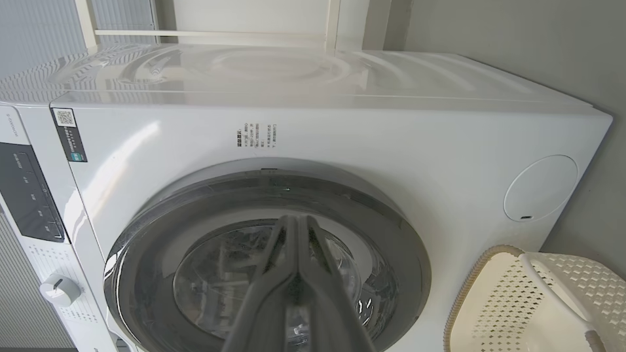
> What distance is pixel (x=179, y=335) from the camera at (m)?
0.490 m, roughly.
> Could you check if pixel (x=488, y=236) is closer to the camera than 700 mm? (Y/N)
Y
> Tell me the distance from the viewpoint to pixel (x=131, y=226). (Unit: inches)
About 14.1 in.
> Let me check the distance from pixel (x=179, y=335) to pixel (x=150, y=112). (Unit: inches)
I get 14.2 in.
